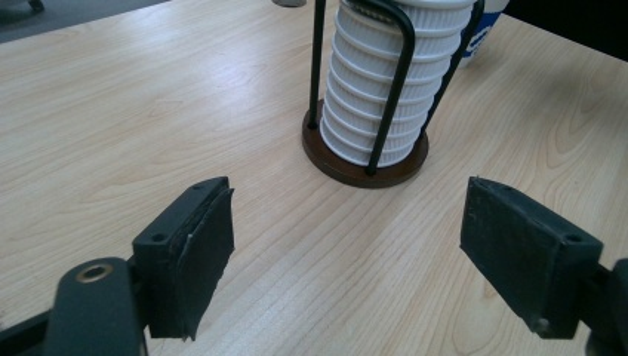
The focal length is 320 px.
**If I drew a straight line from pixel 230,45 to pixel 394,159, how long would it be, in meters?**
Around 0.233 m, point to point.

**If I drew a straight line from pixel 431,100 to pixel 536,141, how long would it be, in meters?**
Around 0.160 m, point to point.

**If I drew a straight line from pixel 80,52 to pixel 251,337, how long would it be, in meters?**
Around 0.327 m, point to point.

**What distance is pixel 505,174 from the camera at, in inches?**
About 10.6 in from the camera.

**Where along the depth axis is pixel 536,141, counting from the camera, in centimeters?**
Looks like 30.2 cm.

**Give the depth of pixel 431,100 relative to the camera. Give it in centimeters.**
Maybe 21.5 cm.

